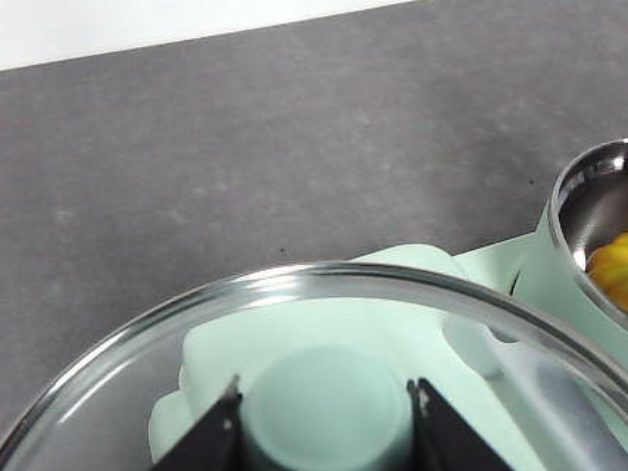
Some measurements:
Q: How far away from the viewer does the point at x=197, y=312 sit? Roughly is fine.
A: 0.17 meters.
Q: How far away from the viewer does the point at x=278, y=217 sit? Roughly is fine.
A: 0.51 meters.
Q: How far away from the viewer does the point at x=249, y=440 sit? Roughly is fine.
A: 0.10 meters.
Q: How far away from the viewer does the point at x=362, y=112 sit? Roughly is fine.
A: 0.61 meters.
